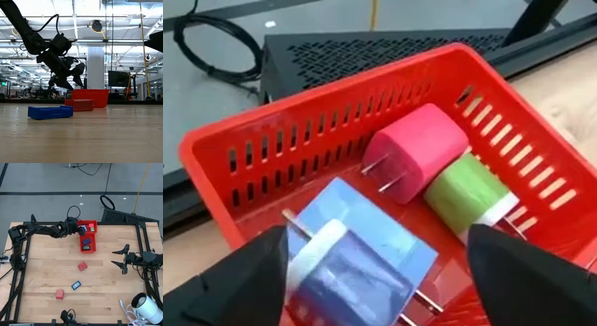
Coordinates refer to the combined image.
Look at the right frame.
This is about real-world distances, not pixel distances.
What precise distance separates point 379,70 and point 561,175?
0.313 feet

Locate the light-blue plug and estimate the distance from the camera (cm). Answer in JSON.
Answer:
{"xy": [376, 224], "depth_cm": 16.2}

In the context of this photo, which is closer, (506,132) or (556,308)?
(556,308)

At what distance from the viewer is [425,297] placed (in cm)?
17.3

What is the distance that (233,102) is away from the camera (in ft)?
3.755

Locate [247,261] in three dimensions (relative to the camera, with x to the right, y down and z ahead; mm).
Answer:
(-28, 21, 78)

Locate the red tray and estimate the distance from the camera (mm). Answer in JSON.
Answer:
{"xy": [241, 147], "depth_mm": 141}

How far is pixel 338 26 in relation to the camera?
1.484 metres

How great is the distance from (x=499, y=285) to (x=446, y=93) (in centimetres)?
13.4

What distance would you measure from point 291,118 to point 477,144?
103mm

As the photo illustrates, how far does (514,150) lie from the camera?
0.197m

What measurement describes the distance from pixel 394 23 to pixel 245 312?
1633 mm

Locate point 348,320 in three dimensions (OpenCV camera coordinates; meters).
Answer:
(-0.011, 0.052, 0.128)

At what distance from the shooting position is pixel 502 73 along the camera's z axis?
0.902 feet

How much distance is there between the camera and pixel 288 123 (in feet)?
0.494

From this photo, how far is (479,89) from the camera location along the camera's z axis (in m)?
0.200

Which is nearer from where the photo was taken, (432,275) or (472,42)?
(432,275)

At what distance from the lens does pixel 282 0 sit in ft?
4.838

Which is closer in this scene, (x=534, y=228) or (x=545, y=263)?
(x=545, y=263)
